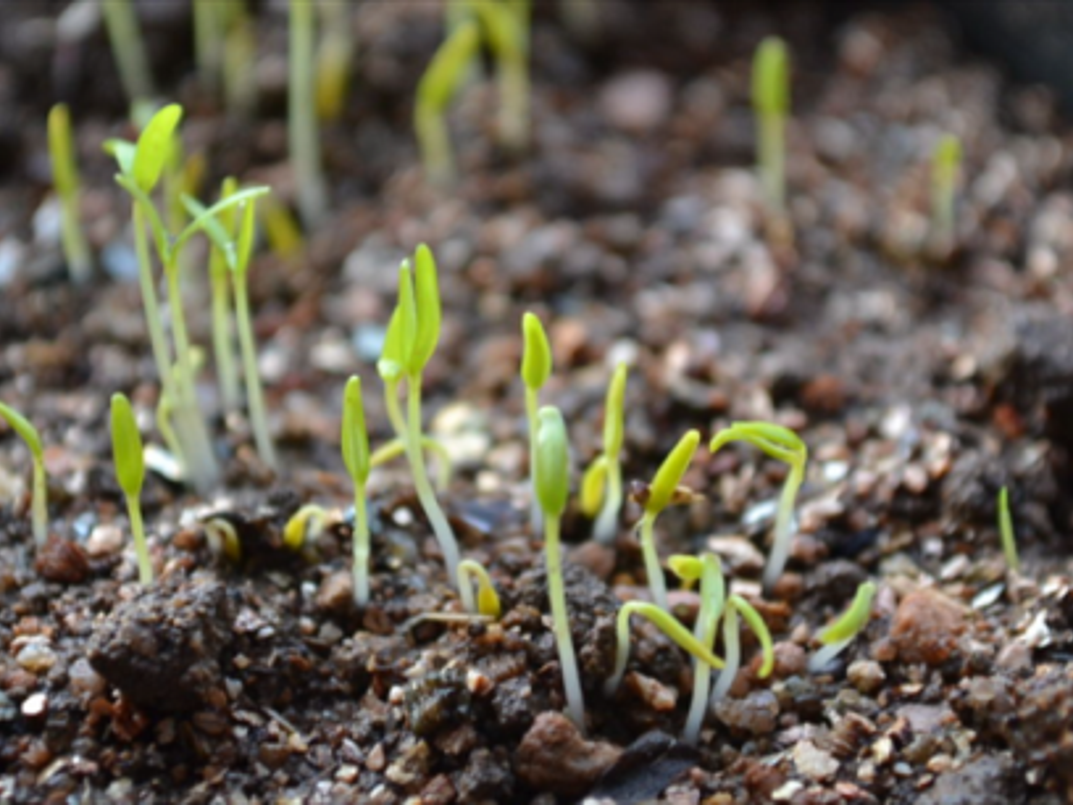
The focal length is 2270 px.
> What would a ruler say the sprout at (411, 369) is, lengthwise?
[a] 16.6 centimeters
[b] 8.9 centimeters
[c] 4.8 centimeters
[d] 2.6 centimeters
d
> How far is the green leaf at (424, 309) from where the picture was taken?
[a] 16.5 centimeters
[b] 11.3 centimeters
a
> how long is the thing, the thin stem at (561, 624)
1.6 centimeters
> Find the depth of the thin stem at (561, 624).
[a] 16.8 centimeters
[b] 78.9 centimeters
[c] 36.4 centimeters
a
